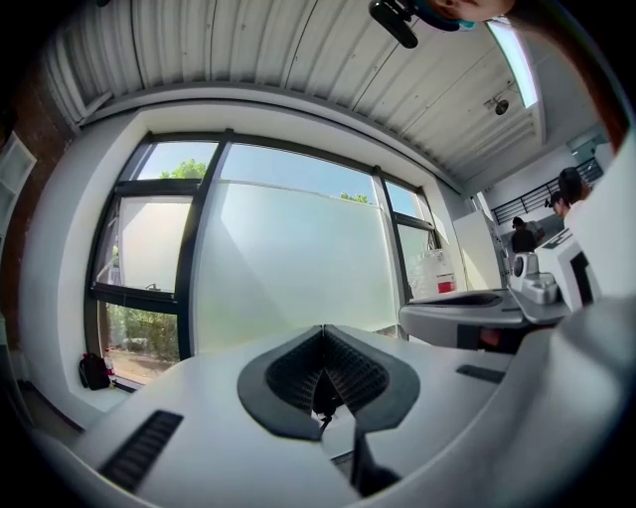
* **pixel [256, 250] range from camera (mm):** 978
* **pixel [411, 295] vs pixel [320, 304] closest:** pixel [320, 304]
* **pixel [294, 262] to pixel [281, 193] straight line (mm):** 576
